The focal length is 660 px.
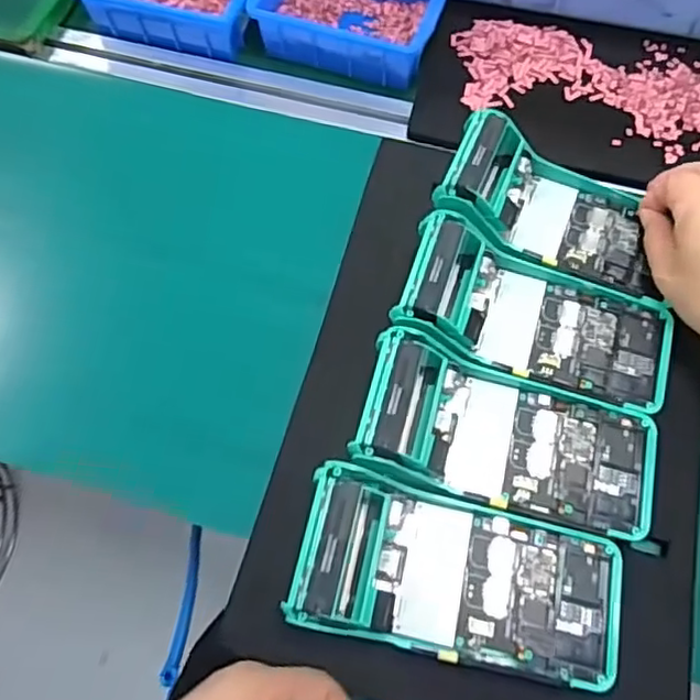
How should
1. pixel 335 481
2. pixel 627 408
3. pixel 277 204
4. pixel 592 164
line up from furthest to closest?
1. pixel 277 204
2. pixel 592 164
3. pixel 627 408
4. pixel 335 481

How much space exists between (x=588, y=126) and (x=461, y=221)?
6.85 inches

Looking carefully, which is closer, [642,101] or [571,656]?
[571,656]

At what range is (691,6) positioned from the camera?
46.4 cm

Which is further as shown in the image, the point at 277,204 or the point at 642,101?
the point at 277,204

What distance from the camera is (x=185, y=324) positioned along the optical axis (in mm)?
795

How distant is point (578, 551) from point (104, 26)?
1.742ft

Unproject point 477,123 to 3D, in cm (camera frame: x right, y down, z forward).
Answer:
(8.6, -15.2, 41.5)

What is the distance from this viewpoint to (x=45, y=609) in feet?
3.659

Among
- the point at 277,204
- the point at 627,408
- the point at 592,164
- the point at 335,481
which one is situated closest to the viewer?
the point at 335,481

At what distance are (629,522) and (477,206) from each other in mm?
201

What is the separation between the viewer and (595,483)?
0.391m

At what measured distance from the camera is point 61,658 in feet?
3.634

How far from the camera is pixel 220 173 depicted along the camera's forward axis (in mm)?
765

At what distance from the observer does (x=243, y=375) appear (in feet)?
2.771

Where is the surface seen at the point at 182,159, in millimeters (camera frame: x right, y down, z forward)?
(-190, -225, 741)

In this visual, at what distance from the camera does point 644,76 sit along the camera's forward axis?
0.487 meters

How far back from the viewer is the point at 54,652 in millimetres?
1105

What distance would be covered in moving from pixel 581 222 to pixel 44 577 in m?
1.020

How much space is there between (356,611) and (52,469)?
520 mm

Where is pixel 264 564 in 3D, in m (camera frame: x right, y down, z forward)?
(-0.046, 0.115, 0.395)

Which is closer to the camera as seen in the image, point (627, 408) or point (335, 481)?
point (335, 481)

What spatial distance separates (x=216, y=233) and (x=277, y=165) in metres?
0.113
